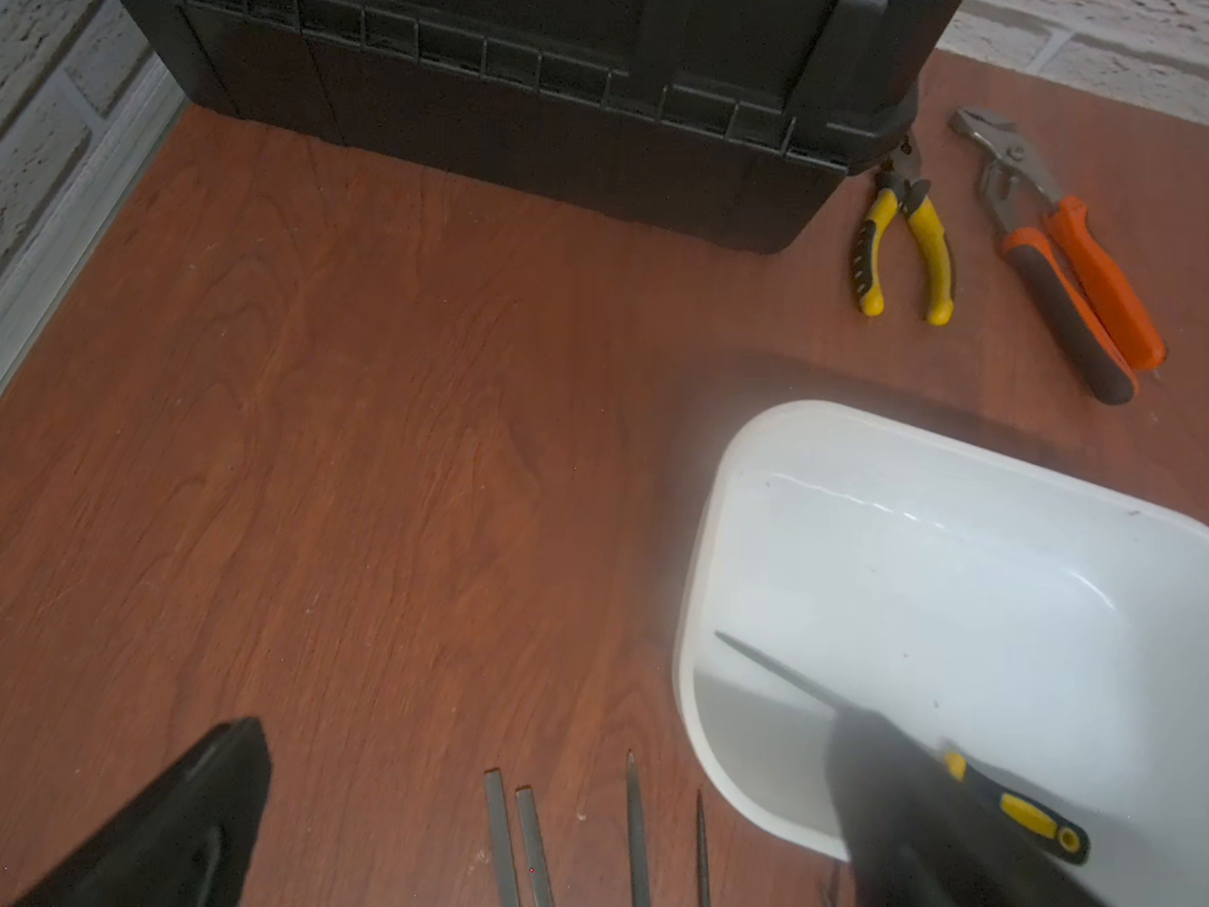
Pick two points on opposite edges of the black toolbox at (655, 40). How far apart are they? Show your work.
Real size ≈ 39.7 cm
Endpoints: (148, 35), (934, 43)
Size in pixels = sqrt((934 - 148)^2 + (43 - 35)^2) = 786 px
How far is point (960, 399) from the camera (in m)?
0.36
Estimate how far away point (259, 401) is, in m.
0.34
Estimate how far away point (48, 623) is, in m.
0.30
